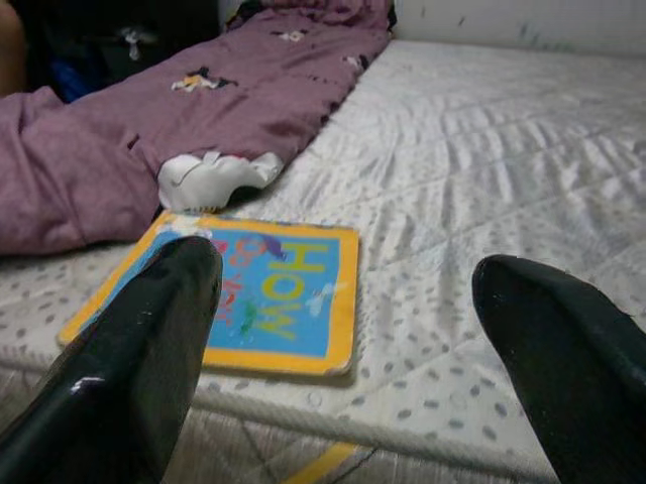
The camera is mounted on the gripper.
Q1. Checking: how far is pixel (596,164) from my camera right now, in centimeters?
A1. 54

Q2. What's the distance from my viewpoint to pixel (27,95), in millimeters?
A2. 425

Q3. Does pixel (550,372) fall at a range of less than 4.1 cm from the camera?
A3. No

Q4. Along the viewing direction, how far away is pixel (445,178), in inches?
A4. 19

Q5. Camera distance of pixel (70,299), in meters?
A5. 0.31

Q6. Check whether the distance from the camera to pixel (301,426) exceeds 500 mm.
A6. No

